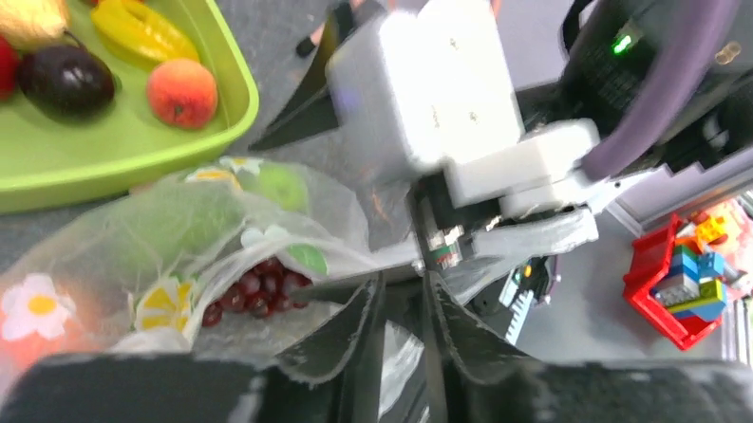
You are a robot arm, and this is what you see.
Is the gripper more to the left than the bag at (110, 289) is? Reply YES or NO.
NO
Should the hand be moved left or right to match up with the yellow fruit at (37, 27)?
left
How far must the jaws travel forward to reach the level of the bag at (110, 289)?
approx. 49 mm
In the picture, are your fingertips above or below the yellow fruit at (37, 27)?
below
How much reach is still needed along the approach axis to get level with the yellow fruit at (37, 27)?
approx. 273 mm
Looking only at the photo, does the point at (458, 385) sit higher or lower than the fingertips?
lower
